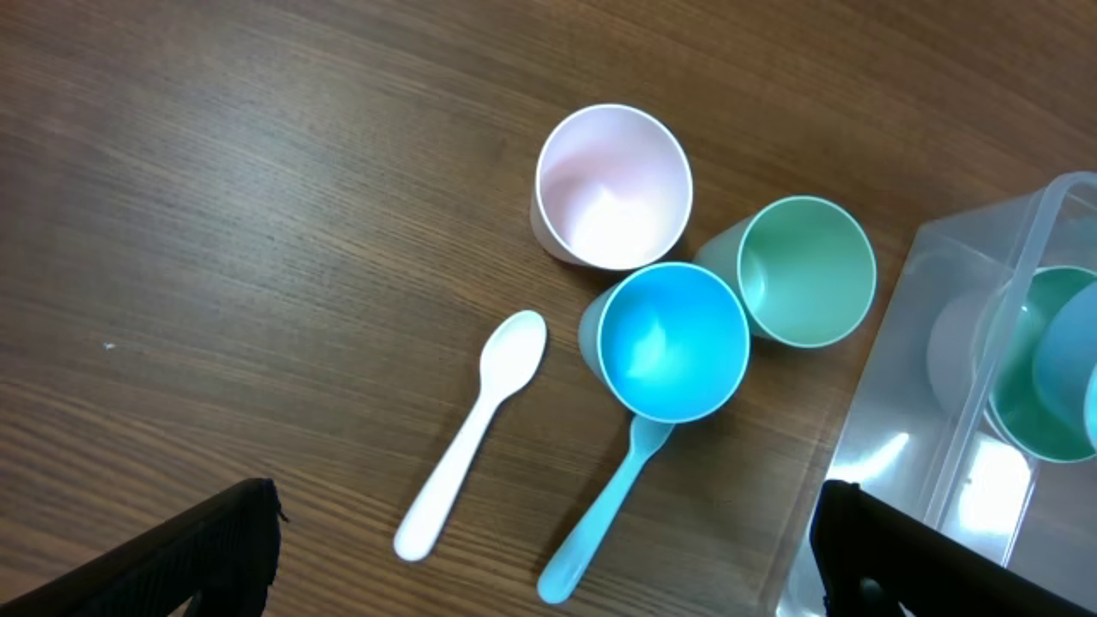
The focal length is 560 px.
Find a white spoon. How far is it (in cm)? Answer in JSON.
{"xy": [511, 353], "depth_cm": 32.7}
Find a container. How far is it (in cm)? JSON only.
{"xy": [923, 451], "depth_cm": 29.5}
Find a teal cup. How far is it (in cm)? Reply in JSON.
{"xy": [794, 259], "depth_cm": 33.4}
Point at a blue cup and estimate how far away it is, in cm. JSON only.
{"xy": [664, 333], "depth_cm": 33.7}
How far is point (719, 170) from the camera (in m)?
0.36
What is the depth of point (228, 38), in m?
0.31
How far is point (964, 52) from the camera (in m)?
0.39
